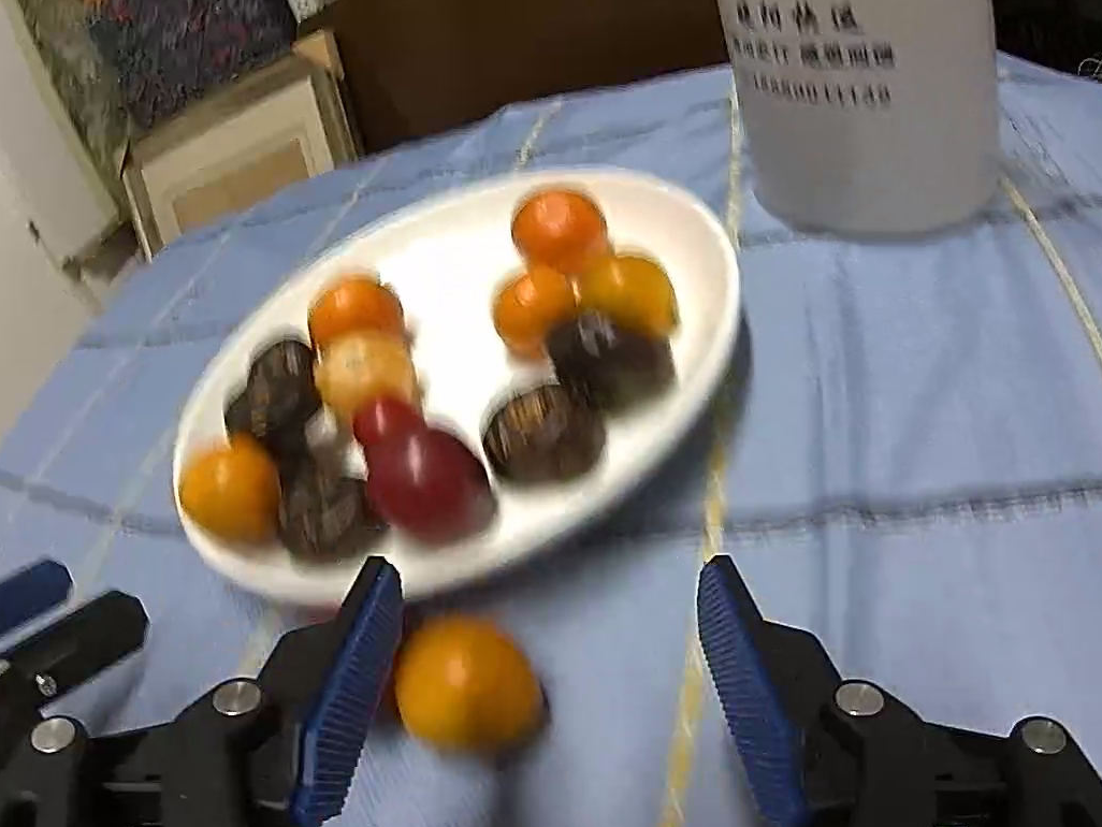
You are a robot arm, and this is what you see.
If the left and right halves of the photo were swapped, would the small orange at (228, 488) end up in the left half? -> No
If the red fruit at (431, 488) rolls and bumps the small orange at (228, 488), does the small orange at (228, 488) get pushed right or left as the camera sees it? -> Left
